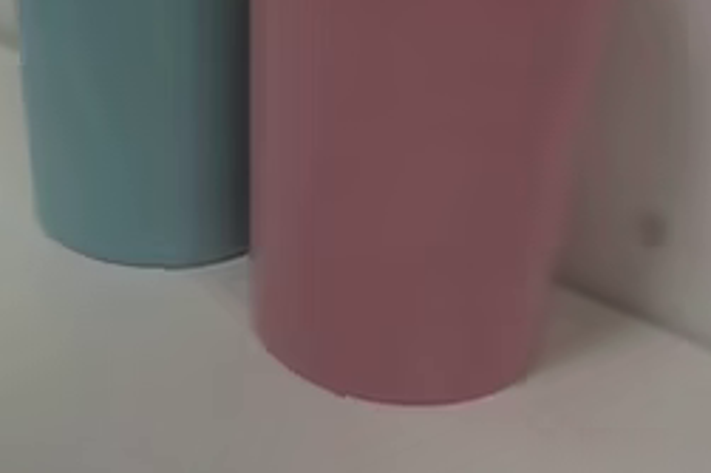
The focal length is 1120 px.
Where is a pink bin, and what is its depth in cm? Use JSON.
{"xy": [426, 66], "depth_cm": 42.4}
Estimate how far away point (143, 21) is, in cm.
52.6
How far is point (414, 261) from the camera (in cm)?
47.4
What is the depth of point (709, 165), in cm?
53.2
